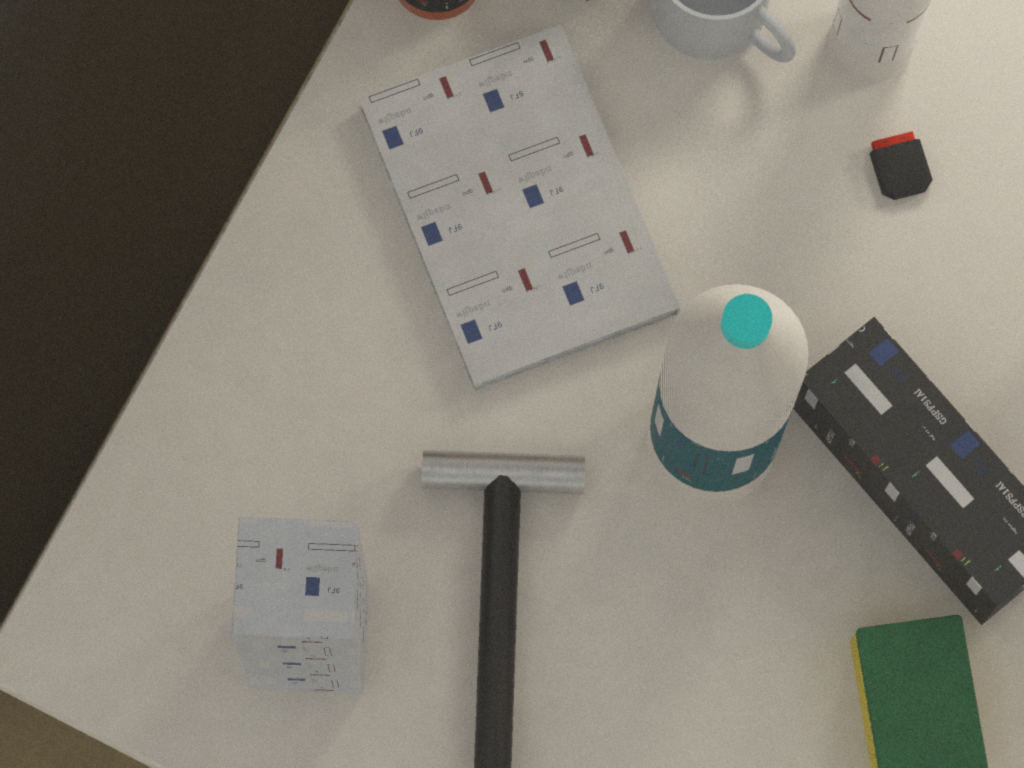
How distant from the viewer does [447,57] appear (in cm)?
235.8

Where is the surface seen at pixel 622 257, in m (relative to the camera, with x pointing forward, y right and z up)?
(2.305, 0.076, 0.087)

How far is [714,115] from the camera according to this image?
2350 mm

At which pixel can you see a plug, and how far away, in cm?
(900, 166), 233.0 cm

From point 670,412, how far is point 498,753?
26.6cm

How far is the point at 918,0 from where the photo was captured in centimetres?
222.1

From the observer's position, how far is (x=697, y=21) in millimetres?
2294

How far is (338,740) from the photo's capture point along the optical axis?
2.233 metres

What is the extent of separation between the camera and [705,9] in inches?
93.13

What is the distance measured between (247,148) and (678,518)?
0.829 m

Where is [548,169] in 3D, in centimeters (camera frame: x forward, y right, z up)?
(232.1, 2.5, 14.9)

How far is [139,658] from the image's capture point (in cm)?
224.6

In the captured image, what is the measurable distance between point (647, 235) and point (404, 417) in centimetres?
21.0

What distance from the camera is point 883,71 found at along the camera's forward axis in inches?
92.03

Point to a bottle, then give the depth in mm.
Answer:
[725, 393], 2036 mm

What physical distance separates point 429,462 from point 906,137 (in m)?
0.409
